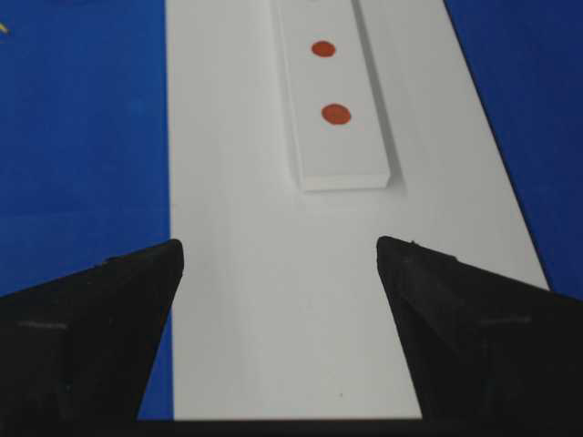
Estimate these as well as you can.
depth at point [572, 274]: 0.35 meters.
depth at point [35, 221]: 0.36 meters.
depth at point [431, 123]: 0.41 meters.
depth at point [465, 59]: 0.45 meters.
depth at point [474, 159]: 0.39 meters.
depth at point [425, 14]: 0.46 meters.
